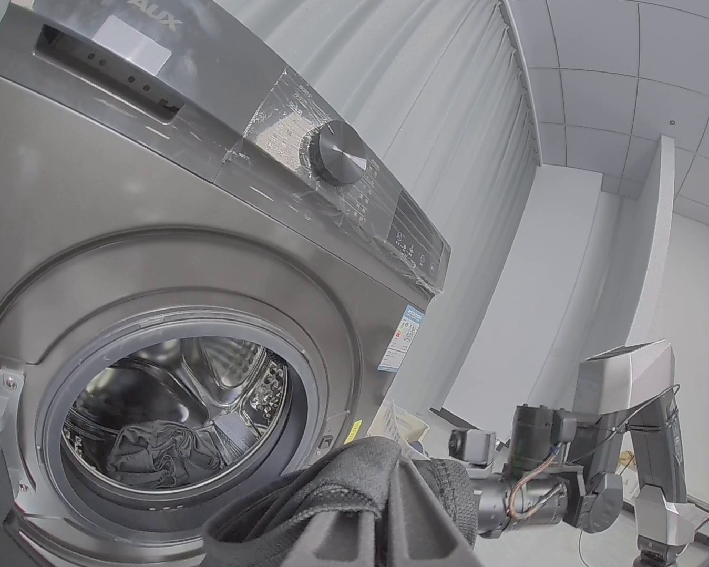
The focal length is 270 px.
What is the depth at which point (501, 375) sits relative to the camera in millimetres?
2133

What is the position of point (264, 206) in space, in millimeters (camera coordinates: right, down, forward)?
(-73, -64, 217)

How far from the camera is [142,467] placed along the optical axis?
0.313 meters

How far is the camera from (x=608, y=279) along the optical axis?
78.05 inches

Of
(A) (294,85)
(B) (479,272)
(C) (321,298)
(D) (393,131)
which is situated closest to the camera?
(A) (294,85)

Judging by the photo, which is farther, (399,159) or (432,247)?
(399,159)

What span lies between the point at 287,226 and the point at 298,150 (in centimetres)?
6.5

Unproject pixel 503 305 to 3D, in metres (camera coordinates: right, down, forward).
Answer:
(1.382, 0.180, 2.312)

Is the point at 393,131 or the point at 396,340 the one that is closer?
the point at 396,340

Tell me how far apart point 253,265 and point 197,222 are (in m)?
0.064

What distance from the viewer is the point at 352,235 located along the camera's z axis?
0.945ft

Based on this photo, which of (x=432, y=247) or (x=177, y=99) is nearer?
(x=177, y=99)

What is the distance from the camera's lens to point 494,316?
232.1 centimetres

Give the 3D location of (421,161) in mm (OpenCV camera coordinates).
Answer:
(291, -552, 1159)

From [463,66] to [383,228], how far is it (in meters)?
1.518

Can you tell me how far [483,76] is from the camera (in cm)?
134.5

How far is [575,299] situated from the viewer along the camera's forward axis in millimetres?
2084

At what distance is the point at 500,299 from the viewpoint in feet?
7.696

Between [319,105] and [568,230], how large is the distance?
2.925 meters

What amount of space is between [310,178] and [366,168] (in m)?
0.078

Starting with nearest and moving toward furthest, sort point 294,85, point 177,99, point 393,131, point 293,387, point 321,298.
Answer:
point 177,99 < point 294,85 < point 321,298 < point 293,387 < point 393,131

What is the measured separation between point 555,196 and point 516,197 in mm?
626

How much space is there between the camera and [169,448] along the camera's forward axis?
0.389 meters
